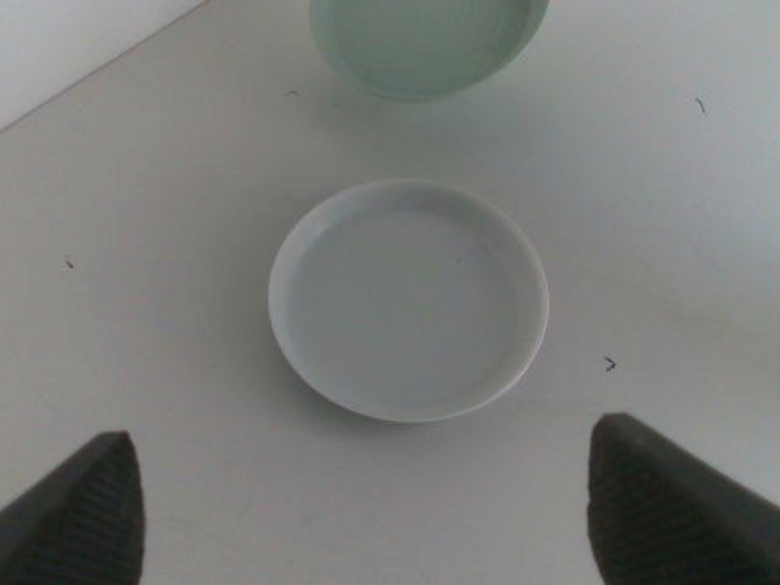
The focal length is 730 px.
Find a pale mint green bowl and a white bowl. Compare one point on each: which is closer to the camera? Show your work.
Pale mint green bowl: at (413, 49), depth ≈ 61.5 cm
White bowl: at (408, 298), depth ≈ 52.8 cm
Comparison: 52.8 < 61.5
Answer: white bowl
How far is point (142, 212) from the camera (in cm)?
59.1
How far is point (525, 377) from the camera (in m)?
0.485
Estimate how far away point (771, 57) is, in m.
0.635
